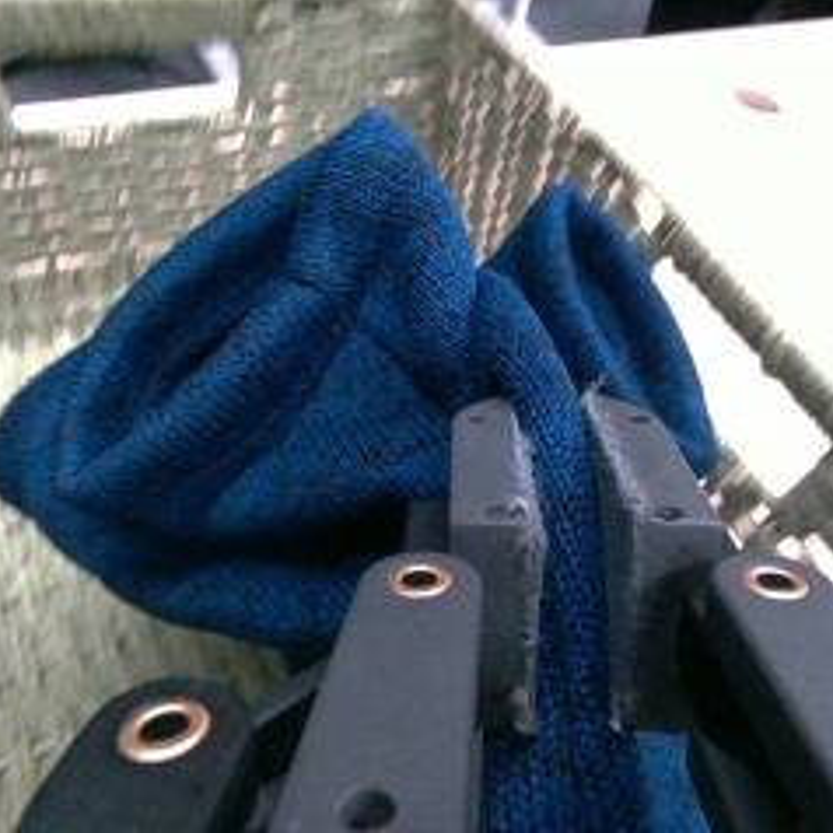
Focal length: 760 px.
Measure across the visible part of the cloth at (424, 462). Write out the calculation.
Actual size ~ 9.8 cm
Endpoints: (313, 641), (587, 202)
Size in the image = sqrt((587 - 313)**2 + (641 - 202)**2) = 517 px
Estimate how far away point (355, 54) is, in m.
0.30
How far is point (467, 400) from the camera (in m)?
0.12
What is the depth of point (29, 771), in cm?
20.8
